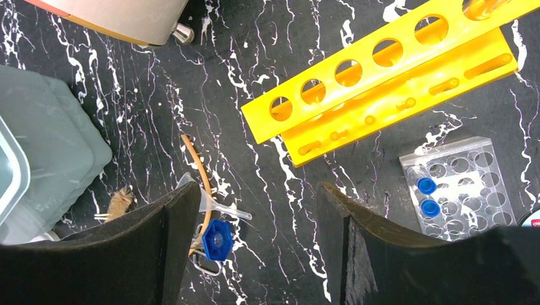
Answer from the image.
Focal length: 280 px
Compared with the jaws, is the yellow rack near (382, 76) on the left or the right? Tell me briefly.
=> Right, as far as I can tell.
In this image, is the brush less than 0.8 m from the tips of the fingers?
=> yep
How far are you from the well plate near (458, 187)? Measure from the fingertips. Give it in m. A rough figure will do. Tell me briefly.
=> Around 0.22 m, I'd say.
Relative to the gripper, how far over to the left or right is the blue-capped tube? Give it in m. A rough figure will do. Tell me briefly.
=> Just about 0.13 m to the right.
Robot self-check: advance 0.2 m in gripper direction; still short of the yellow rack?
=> nope
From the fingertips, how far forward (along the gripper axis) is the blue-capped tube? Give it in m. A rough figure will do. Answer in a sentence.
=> It's 0.04 m.
